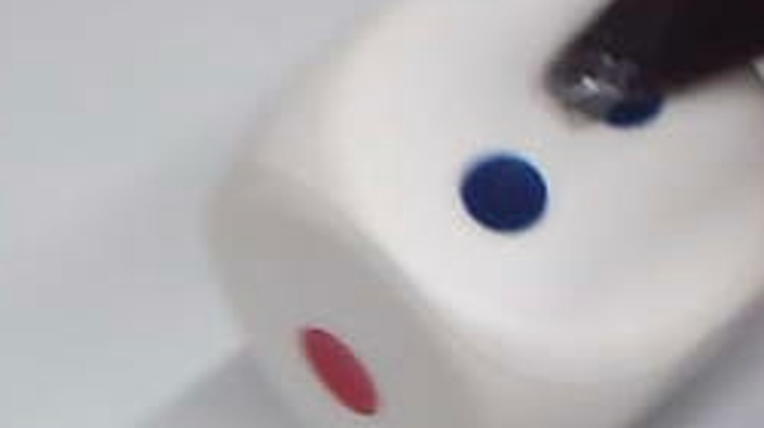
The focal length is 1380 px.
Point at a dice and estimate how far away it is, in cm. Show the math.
Position in the image: (472, 279)
Opposite edges: (341, 44), (662, 396)
Span in pixels = √((662 - 341)² + (396 - 44)²) = 476 px
True span ≈ 8.1 cm
Depth = focal length · true span / span in pixels = 1380 · 8.1 / 476 = 23.5 cm
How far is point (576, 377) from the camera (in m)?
0.22
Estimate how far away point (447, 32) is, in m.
0.24
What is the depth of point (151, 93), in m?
0.39
